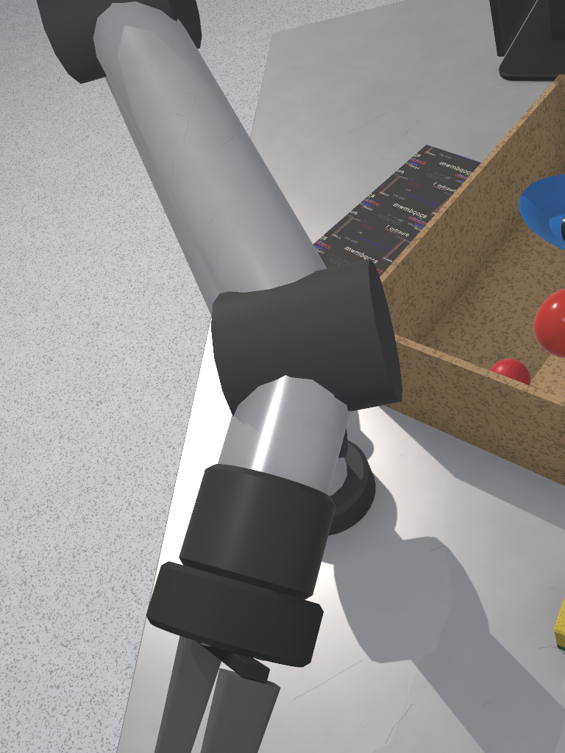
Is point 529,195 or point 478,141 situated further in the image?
point 478,141

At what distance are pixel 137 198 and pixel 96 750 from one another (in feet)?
5.187

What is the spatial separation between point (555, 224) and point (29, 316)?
1.750 meters

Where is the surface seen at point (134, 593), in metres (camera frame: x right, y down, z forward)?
(-0.281, 0.414, 1.686)

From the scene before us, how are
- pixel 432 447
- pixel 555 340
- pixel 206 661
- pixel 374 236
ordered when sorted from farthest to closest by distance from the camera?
pixel 374 236 > pixel 432 447 > pixel 555 340 > pixel 206 661

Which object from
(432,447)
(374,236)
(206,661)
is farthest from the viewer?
(374,236)

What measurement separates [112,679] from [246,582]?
131.3cm

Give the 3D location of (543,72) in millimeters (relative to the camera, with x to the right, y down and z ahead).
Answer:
(345, -402, 1169)

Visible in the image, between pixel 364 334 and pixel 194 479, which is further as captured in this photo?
pixel 194 479

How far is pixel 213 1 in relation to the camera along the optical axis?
3.294 metres

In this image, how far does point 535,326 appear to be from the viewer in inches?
32.06

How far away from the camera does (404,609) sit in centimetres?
75.0

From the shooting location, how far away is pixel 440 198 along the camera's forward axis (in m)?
1.040

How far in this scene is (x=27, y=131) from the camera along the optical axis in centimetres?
307.6

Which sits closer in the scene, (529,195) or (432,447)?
(432,447)

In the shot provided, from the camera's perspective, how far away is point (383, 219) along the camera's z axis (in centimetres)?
104.8

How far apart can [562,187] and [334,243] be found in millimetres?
263

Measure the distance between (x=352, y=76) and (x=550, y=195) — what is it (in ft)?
1.676

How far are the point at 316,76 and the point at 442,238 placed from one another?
1.900 feet

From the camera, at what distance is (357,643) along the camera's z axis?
74.4cm

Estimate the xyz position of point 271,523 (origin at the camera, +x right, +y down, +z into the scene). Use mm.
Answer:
(-5, 64, 388)

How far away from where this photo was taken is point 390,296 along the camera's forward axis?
0.860 meters

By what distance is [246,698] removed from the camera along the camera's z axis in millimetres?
340
